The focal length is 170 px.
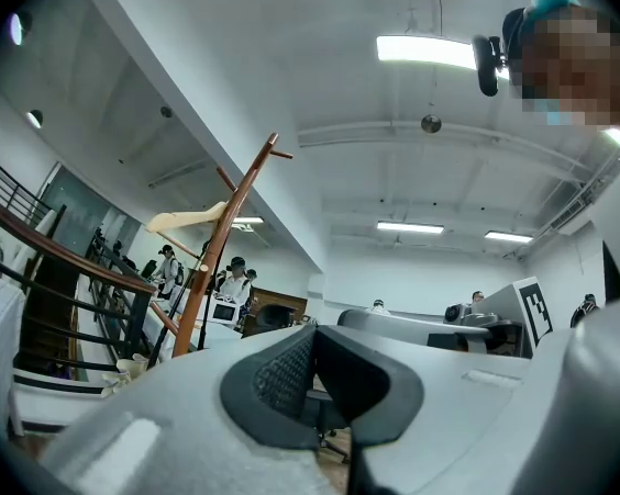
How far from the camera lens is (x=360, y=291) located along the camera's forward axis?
12.347ft

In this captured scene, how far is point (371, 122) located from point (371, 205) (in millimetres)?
1778

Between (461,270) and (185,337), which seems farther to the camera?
(461,270)

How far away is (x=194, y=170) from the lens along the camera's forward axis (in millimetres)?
3209

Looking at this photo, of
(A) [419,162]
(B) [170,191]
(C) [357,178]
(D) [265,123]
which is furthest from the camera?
(B) [170,191]

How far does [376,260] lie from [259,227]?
3.19 metres

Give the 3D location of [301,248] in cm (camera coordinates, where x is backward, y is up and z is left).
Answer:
(-284.4, -1.8, 14.2)

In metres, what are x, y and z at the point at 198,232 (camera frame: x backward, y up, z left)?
(-5.491, 0.563, 4.125)

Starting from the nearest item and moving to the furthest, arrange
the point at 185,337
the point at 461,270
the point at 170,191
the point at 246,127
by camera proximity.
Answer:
the point at 185,337 → the point at 246,127 → the point at 461,270 → the point at 170,191

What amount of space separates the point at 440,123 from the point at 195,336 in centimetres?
270.2

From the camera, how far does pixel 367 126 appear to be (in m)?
1.82

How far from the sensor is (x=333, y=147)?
2.31 metres

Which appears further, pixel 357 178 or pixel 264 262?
pixel 264 262

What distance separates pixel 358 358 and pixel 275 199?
203.0cm

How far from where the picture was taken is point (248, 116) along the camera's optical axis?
1.35 metres

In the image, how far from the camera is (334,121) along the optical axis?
6.435ft

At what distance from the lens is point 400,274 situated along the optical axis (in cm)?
361.6

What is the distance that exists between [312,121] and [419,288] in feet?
13.02

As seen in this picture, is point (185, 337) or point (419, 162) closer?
point (185, 337)

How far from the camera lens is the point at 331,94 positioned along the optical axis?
163.3cm

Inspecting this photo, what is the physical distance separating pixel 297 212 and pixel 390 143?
172.8 cm

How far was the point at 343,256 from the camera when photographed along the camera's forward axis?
4.17 meters

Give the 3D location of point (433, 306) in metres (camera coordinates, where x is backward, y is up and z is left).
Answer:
(-3.159, -1.372, -2.823)
